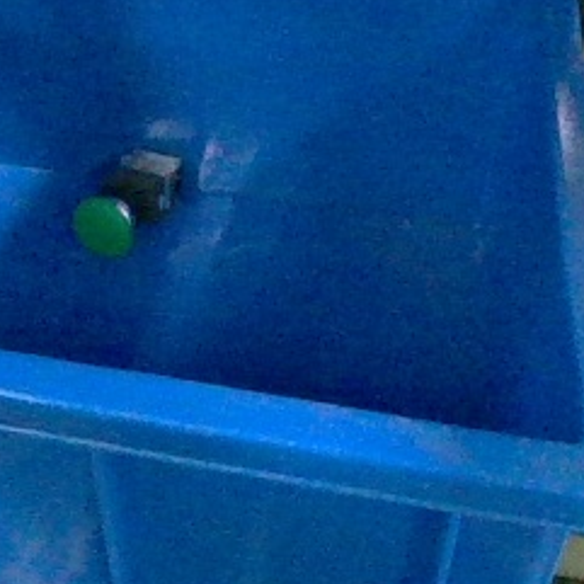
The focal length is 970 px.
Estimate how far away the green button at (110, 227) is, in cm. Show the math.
Physical size ≈ 3.6 cm
Edges: (73, 227), (134, 227)
Size in pixels = 134 - 73 = 61 px
Distance = focal length × physical size / size in pixels = 970 × 3.6 / 61 = 57.2 cm
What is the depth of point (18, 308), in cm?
53.4
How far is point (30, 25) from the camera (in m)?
0.581
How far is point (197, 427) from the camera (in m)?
0.244
